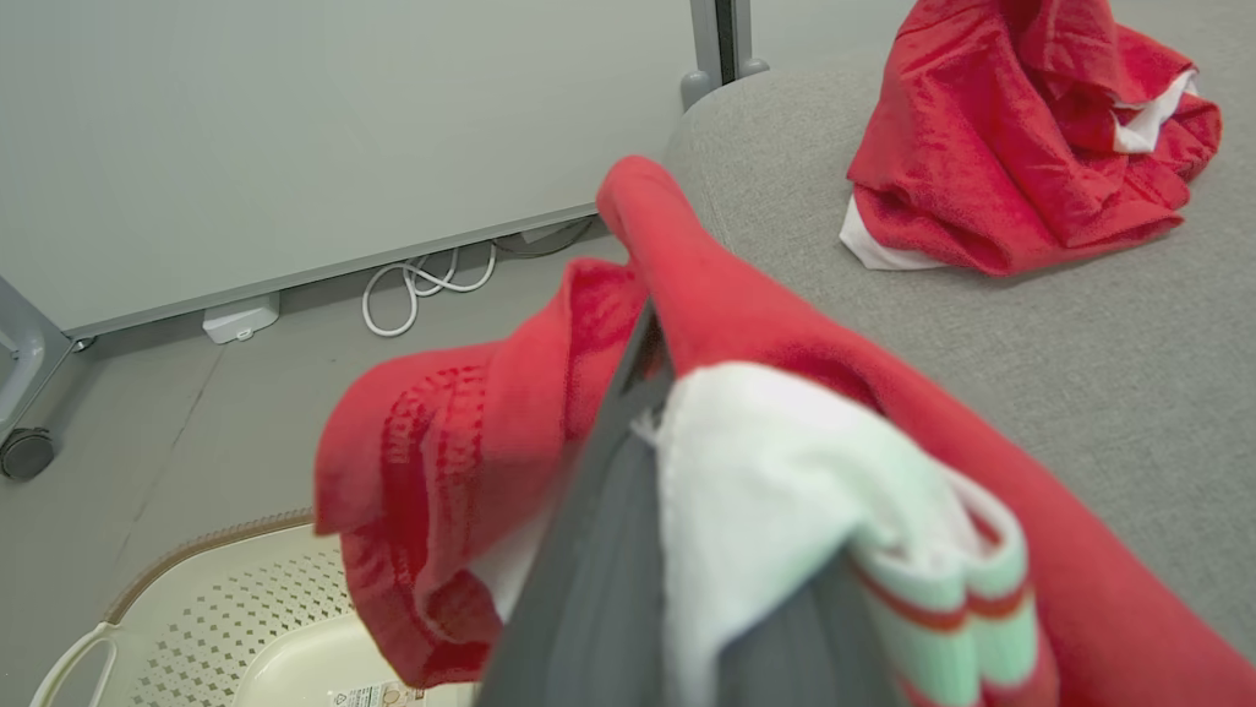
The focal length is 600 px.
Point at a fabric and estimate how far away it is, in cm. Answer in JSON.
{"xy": [1046, 131], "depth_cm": 25.3}
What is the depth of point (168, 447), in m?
0.72
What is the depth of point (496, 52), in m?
0.69
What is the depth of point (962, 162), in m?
0.26
